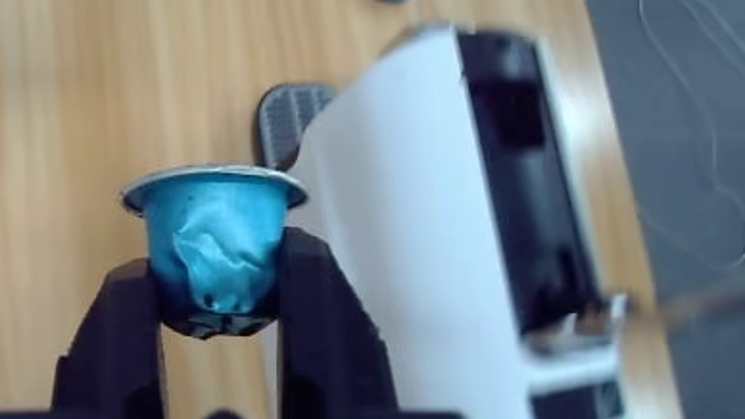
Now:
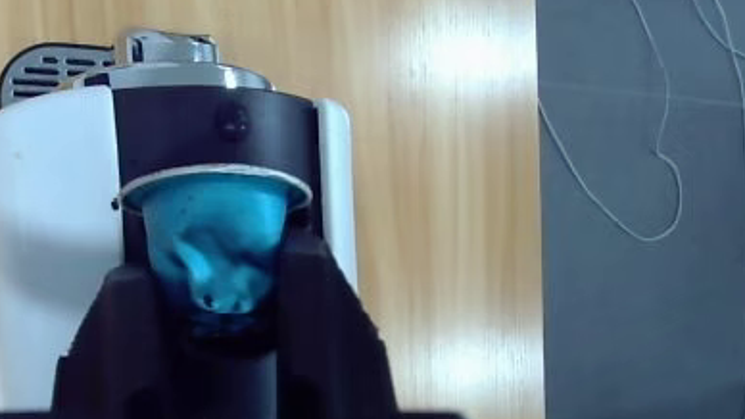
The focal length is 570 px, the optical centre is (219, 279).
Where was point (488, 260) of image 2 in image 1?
[597, 229]
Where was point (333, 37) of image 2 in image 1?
hidden
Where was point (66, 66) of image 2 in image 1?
[295, 97]
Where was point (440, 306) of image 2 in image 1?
hidden
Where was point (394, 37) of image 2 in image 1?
hidden
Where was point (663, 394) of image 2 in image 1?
out of view
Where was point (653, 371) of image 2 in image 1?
out of view
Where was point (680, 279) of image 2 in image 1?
out of view
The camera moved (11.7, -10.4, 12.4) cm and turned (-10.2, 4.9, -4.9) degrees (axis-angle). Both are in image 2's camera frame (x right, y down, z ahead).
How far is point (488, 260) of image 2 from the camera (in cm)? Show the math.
In image 1: (597, 229)
Lens distortion: small
Without the rotation = (597, 229) rotated by (10.2, -4.9, 4.9) degrees = (546, 160)
Disparity in y = 160 - 260 = -100 px
Pixels from centre = 160 - 279 = -119 px
Depth = (focal length * move down - pixels from centre * move ahead) / disparity = (570 * (-10.4) - (-119) * 12.4) / (-100) = (-5928 - (-1475.6)) / (-100) = -4452.4 / (-100) = 44.5 cm
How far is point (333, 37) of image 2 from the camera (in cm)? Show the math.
In image 1: hidden, so can't triangulate
Estimated depth ~ 38.4 cm
